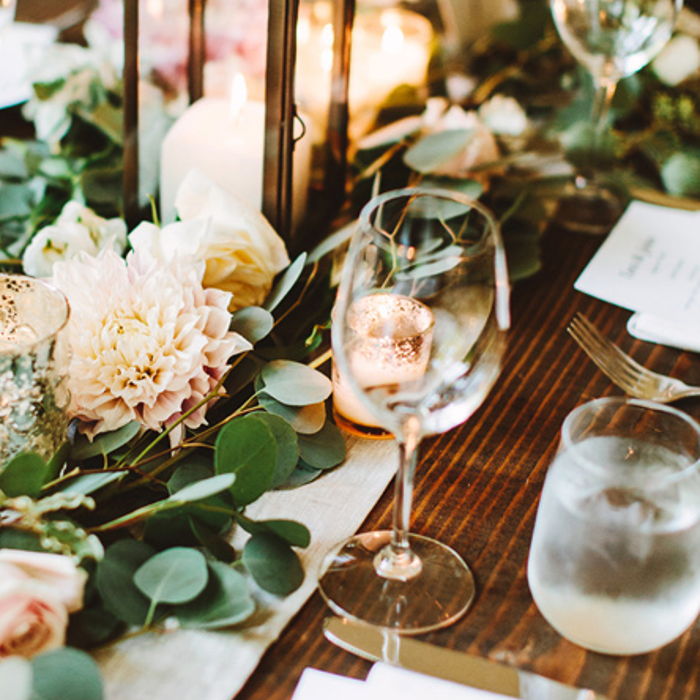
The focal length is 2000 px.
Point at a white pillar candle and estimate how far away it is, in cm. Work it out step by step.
Location: (229, 152)
Edge pixels: (163, 144), (311, 160)
Span in the image = √((311 − 163)² + (160 − 144)²) = 149 px
Actual span ≈ 8.3 cm
Depth = focal length × actual span / span in the image = 2000 × 8.3 / 149 = 111.4 cm
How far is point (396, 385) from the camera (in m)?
0.915
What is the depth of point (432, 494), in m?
1.019
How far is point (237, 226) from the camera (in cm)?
104.7
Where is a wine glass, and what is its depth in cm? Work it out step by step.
Location: (413, 383)
Edge pixels: (391, 629), (432, 188)
Span in the image = √((432 − 391)² + (629 − 188)²) = 443 px
Actual span ≈ 21.0 cm
Depth = focal length × actual span / span in the image = 2000 × 21.0 / 443 = 94.8 cm
